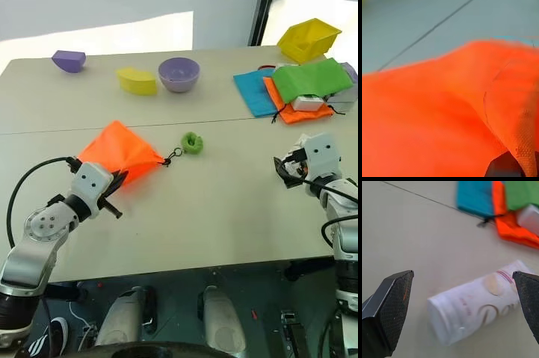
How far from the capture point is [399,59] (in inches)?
11.16

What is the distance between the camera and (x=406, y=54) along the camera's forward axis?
0.28 m

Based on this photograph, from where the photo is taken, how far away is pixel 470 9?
29.7cm

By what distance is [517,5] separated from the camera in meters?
0.27

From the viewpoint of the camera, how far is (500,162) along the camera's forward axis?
81mm

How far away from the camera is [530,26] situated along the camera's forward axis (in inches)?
9.44

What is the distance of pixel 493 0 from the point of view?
0.29 meters

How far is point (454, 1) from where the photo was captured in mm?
321
